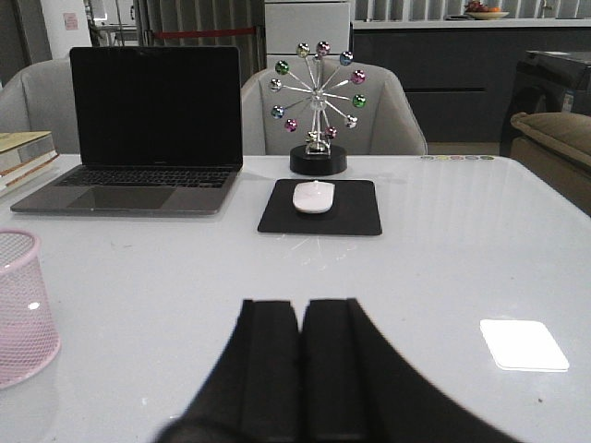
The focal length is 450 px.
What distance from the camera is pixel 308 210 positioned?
0.615 meters

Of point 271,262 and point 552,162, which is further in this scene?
point 552,162

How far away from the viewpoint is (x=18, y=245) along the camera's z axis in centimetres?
38.5

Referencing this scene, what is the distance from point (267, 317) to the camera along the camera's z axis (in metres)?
0.106

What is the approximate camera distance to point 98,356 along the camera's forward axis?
0.383 metres

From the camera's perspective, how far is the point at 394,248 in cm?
54.6

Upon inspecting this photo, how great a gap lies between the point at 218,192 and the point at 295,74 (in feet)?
1.551

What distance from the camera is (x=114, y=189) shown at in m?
0.715

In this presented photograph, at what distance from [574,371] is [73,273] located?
488 millimetres

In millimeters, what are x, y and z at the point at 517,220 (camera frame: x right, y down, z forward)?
(301, 12, 614)

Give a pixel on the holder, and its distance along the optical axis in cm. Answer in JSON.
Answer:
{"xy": [24, 307], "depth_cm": 34.8}

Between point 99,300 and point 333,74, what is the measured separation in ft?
2.477

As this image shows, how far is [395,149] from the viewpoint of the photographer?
0.947 metres

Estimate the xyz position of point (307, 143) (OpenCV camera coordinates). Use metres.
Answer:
(0.027, -0.121, 0.814)

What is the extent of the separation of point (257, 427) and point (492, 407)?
31.5 cm

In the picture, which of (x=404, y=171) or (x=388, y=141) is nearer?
(x=404, y=171)

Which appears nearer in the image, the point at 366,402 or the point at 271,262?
the point at 366,402

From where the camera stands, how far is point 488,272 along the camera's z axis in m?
0.493
